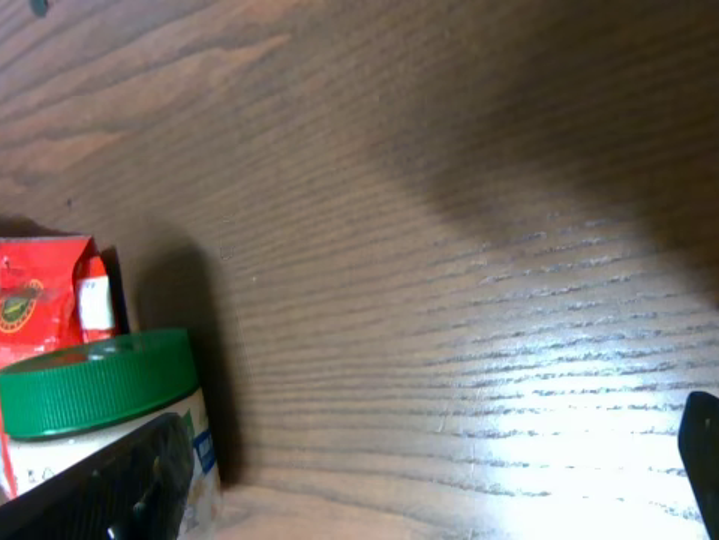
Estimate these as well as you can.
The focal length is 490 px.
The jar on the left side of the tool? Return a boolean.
True
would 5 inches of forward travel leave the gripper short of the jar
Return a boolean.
False
